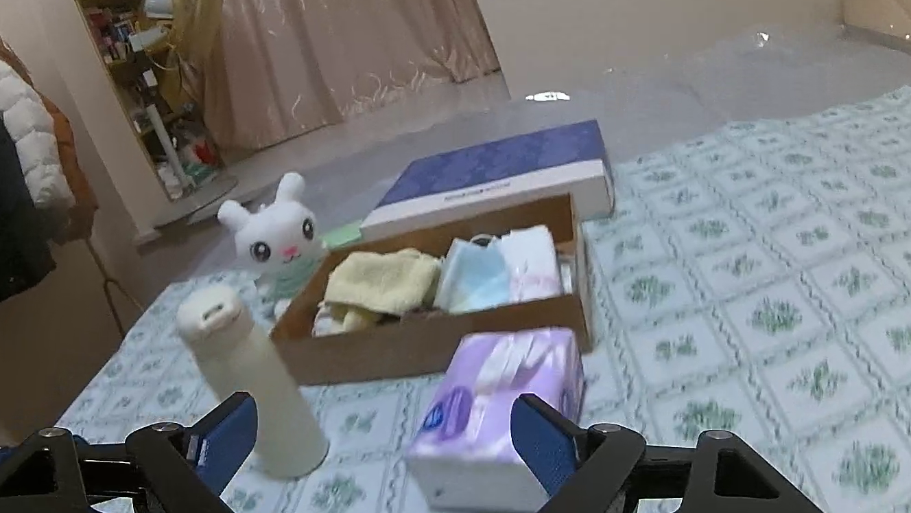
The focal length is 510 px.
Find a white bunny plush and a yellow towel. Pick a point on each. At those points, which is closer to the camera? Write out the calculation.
White bunny plush: at (276, 242), depth ~ 67.5 cm
Yellow towel: at (398, 282), depth ~ 56.1 cm
Comparison: 56.1 < 67.5
Closer: yellow towel
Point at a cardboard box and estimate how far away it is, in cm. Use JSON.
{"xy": [410, 347], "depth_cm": 48.4}
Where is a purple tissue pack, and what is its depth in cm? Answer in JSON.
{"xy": [463, 462], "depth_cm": 31.1}
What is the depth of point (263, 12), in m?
2.09
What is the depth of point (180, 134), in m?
2.21
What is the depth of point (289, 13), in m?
2.06
